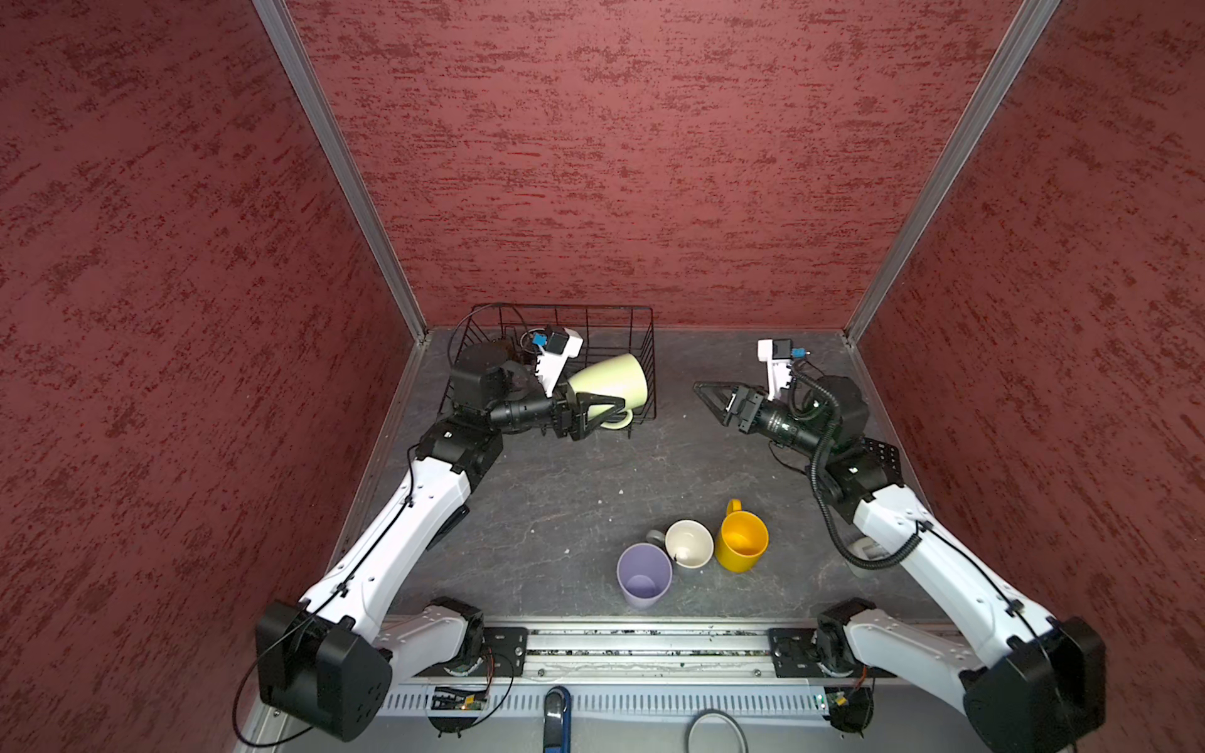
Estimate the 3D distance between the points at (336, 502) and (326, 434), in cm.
14.7
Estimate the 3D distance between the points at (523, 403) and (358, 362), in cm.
58.0
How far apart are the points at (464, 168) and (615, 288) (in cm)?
43.8
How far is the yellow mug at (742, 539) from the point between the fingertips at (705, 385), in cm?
34.1
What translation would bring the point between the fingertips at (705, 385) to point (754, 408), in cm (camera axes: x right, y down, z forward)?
5.1, 3.0, -8.8
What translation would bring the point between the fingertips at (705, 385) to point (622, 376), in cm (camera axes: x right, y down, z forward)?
-13.3, -1.5, -6.2
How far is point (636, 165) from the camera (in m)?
0.914
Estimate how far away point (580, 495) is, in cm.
93.8
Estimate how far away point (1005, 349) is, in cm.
79.3
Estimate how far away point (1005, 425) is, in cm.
79.6
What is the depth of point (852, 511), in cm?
55.3
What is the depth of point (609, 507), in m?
0.921
